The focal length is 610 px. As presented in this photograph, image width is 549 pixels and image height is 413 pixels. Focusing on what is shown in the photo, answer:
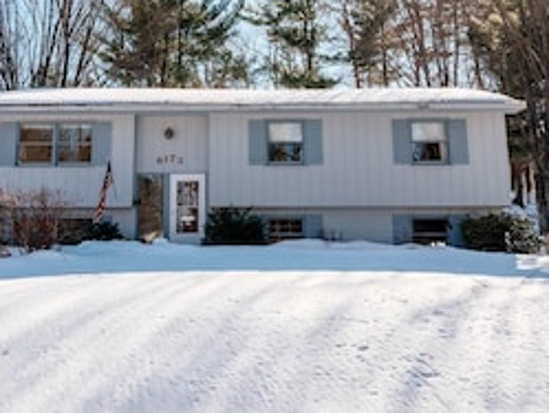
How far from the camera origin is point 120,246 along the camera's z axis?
462 inches

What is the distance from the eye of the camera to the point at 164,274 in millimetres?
7011

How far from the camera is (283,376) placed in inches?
164

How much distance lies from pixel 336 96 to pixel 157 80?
8.69 m

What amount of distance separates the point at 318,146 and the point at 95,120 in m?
5.42

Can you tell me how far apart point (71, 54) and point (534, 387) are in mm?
19971

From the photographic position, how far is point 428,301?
18.8 feet

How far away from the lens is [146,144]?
48.1 ft

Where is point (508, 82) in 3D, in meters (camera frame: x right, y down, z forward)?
(8.83, -4.84, 23.86)

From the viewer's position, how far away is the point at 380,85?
24400 millimetres

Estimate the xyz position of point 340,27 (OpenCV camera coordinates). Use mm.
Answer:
(2549, -7145, 23860)

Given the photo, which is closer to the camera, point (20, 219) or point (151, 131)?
point (20, 219)

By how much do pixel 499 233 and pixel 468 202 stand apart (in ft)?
4.41

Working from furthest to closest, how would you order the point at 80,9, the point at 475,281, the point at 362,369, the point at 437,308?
the point at 80,9 > the point at 475,281 > the point at 437,308 > the point at 362,369

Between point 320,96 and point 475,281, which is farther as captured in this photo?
point 320,96

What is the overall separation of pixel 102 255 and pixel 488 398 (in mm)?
7342

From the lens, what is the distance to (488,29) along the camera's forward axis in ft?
69.9

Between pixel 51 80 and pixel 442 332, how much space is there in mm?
18923

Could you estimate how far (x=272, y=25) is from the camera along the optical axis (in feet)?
76.2

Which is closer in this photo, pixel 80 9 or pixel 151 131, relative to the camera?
pixel 151 131

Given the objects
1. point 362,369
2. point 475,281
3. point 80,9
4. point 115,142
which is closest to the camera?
point 362,369

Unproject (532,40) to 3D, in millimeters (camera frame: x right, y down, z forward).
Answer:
(8723, -5749, 21206)

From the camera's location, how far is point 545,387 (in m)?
4.16
